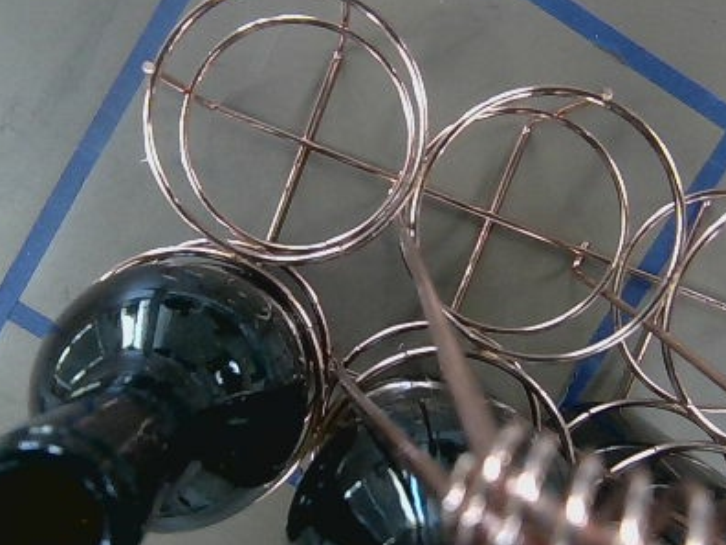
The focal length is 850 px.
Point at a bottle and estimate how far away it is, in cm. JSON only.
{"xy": [180, 386], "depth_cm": 19.4}
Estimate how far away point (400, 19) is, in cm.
36.3
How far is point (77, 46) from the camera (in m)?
0.363
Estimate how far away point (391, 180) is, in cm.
37.2
